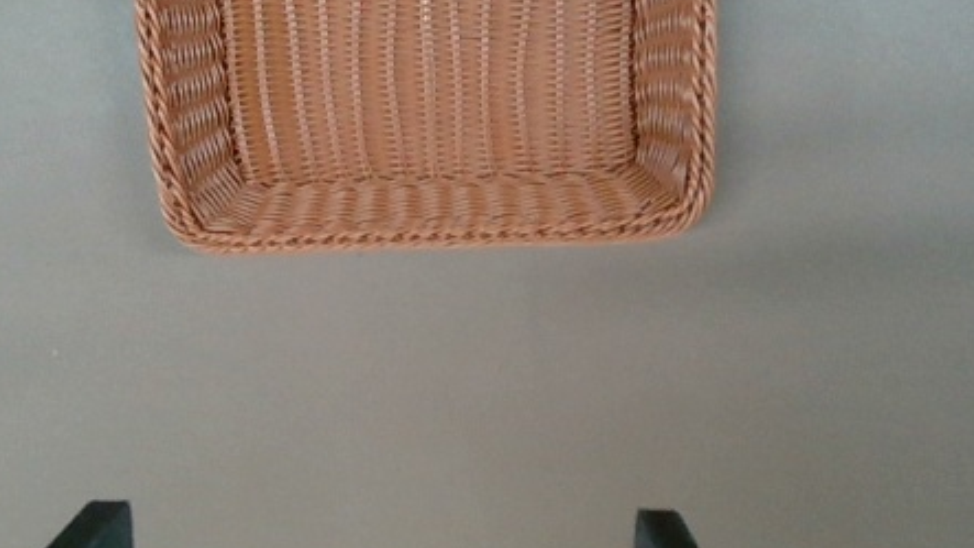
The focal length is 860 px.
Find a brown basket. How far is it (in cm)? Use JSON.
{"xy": [421, 36], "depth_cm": 56.1}
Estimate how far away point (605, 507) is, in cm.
63.0
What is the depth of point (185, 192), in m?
0.54
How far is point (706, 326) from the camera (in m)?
0.60
